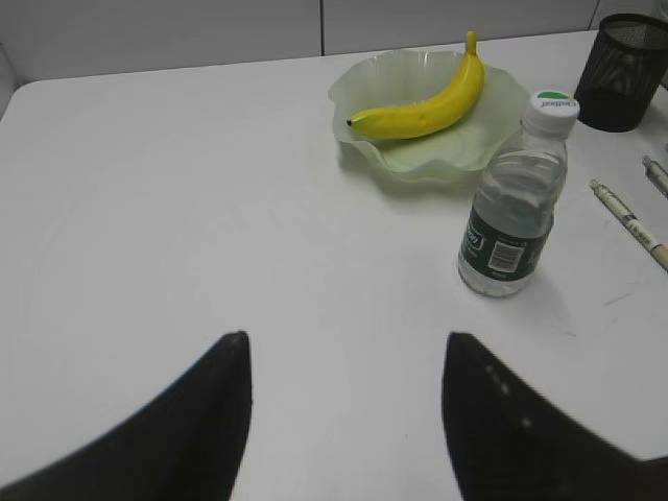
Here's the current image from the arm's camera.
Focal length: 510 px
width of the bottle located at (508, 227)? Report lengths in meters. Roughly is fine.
Approximately 0.05 m.
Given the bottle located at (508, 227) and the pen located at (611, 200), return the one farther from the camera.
The pen is farther.
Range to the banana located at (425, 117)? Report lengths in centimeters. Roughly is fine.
55 cm.
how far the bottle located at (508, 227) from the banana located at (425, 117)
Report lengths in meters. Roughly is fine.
About 0.22 m, straight-line.
